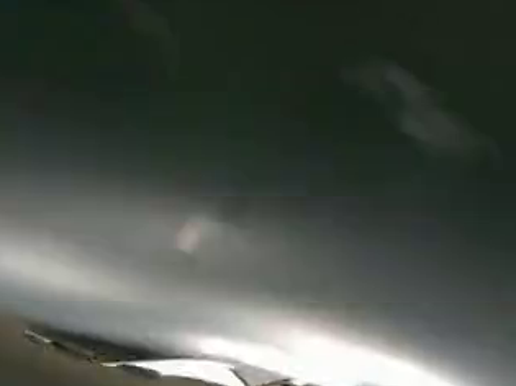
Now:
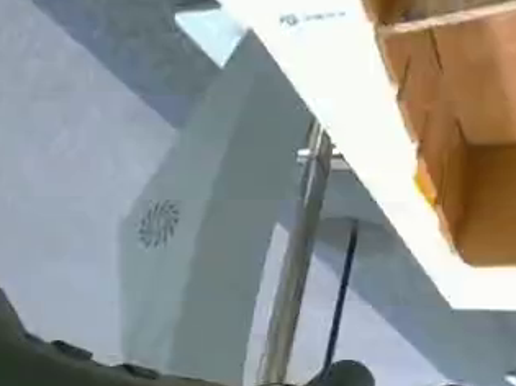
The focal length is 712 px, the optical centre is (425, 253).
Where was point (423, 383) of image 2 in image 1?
hidden
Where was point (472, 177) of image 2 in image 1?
out of view
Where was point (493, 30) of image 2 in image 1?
out of view
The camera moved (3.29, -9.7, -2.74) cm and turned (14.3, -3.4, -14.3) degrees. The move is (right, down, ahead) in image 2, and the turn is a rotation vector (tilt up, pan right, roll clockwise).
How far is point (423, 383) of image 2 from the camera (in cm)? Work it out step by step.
Match in image 1: hidden, so can't triangulate
Depth ≈ 439.2 cm
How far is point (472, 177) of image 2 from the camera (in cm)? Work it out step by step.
Match in image 1: out of view, so can't triangulate
Depth ≈ 32.4 cm
